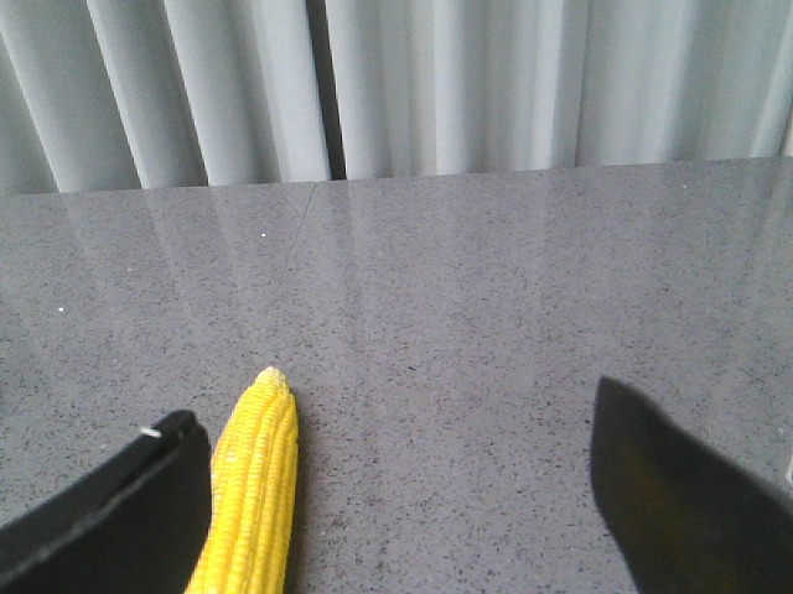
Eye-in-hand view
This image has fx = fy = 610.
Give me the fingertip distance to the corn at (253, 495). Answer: The straight-line distance between the gripper tips and the corn at (253, 495) is 0.215 m.
